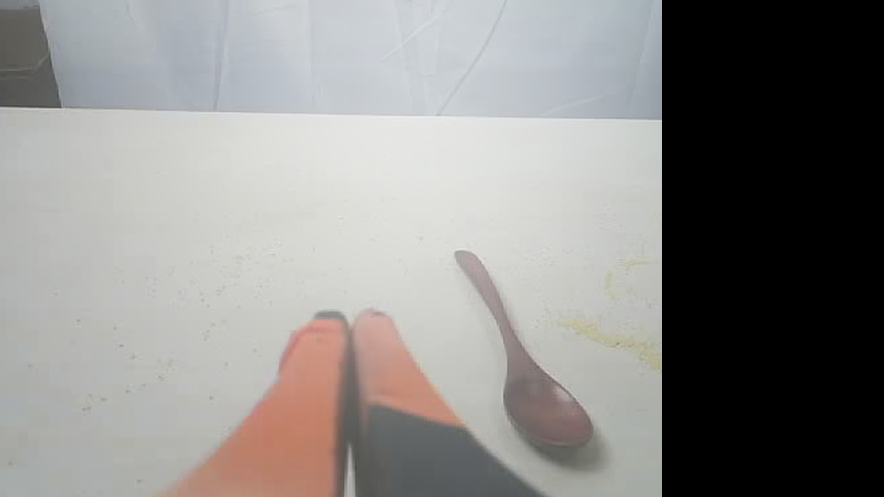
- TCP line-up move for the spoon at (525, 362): Right: 3.8 in and down: 5.9 in.
